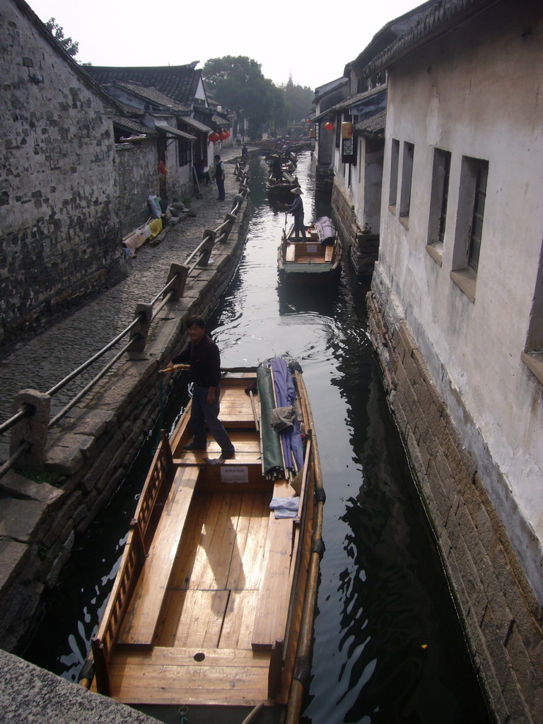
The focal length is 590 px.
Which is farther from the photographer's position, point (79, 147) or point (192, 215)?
point (192, 215)

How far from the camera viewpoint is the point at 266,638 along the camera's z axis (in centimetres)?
473

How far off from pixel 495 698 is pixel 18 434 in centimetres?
507

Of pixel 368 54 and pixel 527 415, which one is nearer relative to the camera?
pixel 527 415

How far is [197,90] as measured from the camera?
35.1 metres

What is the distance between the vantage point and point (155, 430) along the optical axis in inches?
376

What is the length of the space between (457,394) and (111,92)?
23.3m

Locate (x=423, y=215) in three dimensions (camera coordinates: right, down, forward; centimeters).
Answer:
(203, -196, 789)

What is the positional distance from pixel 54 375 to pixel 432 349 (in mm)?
5389

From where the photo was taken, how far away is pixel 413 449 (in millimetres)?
7945

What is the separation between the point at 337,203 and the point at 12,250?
56.6 ft

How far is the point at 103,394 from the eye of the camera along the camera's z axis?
8320 mm

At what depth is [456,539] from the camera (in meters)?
5.80

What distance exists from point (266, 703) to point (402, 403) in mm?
5340

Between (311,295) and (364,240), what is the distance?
2081 mm

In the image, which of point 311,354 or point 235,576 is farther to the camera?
point 311,354

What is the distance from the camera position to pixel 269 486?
6.86 metres

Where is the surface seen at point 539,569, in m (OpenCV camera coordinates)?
(1.77, 1.37, 3.90)

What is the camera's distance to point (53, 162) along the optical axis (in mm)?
11133

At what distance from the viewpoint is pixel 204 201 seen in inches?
1052

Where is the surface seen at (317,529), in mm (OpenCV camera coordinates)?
(477, 1722, 6090)

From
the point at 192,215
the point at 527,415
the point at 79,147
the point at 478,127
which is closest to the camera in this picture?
the point at 527,415

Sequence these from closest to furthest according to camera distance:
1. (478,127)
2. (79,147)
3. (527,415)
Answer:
(527,415)
(478,127)
(79,147)
